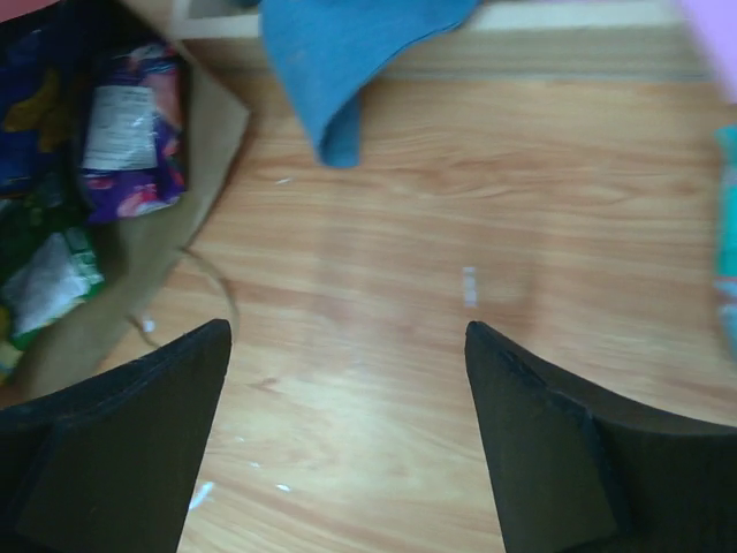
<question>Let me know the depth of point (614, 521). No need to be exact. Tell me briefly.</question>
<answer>About 6 centimetres from the camera.</answer>
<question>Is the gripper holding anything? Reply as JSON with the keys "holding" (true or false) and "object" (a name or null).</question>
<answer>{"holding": false, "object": null}</answer>
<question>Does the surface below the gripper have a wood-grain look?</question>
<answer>Yes, it looks like wood.</answer>
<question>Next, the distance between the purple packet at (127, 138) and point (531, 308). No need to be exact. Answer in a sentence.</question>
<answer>My estimate is 29 centimetres.</answer>
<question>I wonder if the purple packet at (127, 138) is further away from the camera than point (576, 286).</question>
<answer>yes</answer>
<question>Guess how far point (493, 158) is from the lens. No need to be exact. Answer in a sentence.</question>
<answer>It's roughly 29 centimetres from the lens.</answer>
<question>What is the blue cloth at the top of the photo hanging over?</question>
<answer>The edge of a light-coloured box or tray</answer>
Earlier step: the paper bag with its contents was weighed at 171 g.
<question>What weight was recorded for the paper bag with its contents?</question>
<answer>171 g</answer>
